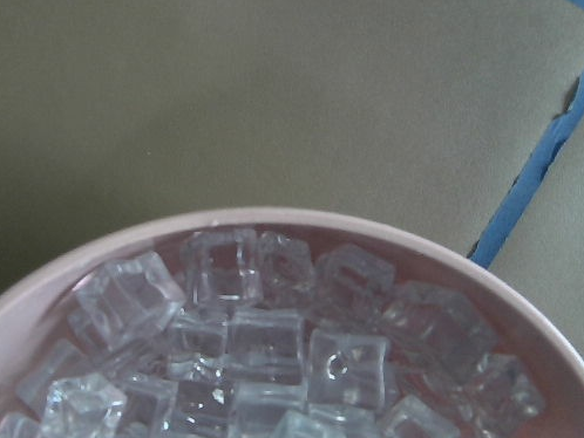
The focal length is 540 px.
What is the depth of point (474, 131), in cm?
22.3
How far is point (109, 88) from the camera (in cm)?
21.9
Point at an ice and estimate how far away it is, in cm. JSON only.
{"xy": [265, 339], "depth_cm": 17.5}
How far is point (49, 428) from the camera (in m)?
0.173
